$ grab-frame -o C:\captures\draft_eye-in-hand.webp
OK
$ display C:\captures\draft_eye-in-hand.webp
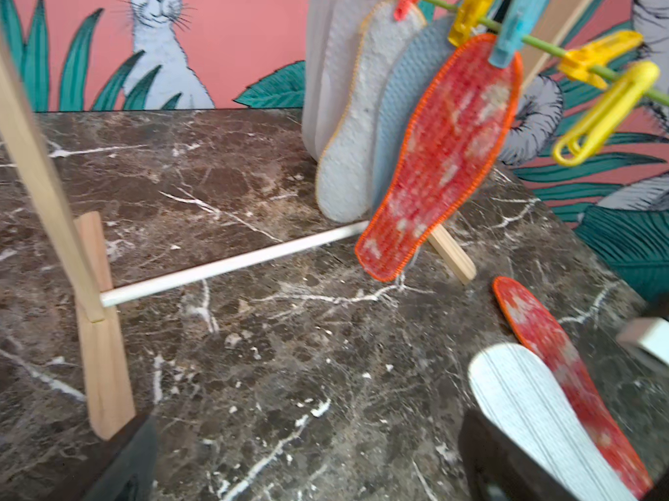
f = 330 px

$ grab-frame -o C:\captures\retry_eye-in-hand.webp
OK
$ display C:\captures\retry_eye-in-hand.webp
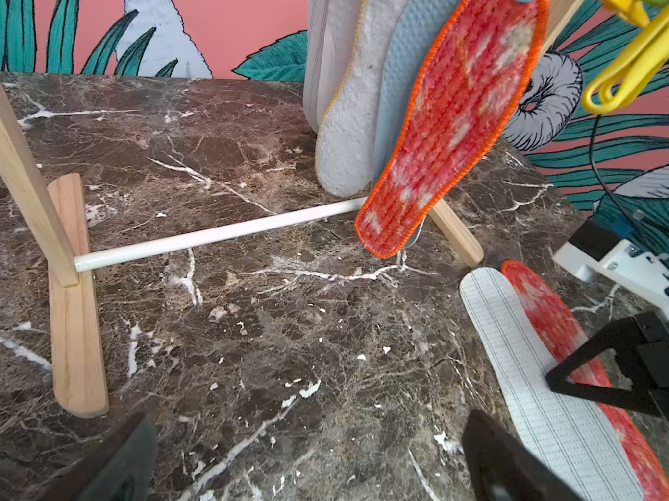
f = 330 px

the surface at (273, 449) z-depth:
25 centimeters
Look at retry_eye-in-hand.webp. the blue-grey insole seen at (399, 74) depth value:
28 centimeters
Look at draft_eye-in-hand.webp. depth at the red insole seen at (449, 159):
29 centimeters
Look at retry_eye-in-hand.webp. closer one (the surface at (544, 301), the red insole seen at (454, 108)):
the red insole seen at (454, 108)
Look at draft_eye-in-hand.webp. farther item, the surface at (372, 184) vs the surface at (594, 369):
the surface at (594, 369)
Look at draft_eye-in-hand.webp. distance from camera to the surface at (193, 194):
41 centimeters
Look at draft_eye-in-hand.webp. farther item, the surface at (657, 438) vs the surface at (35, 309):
the surface at (657, 438)
